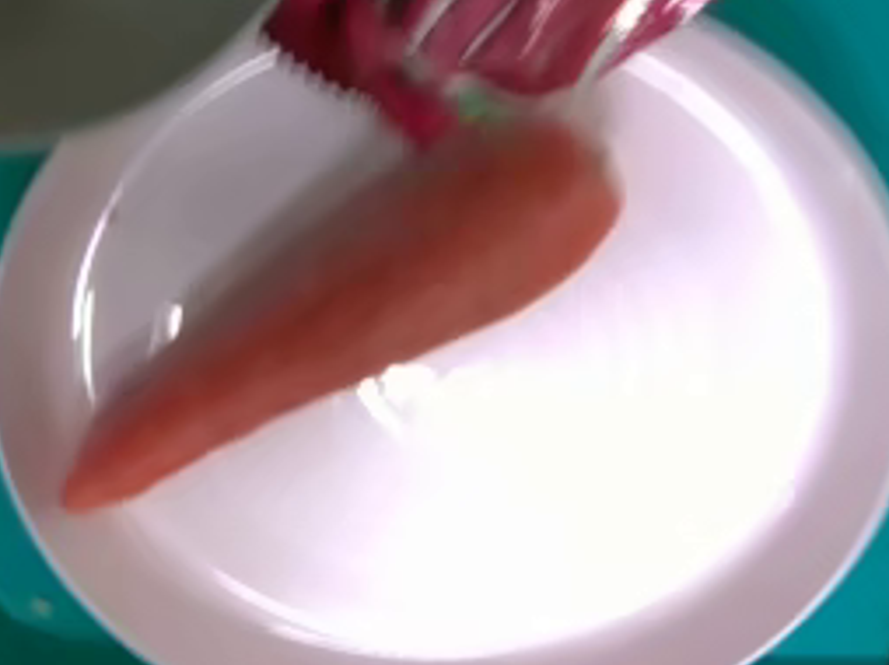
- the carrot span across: 3 centimeters
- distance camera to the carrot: 20 centimeters
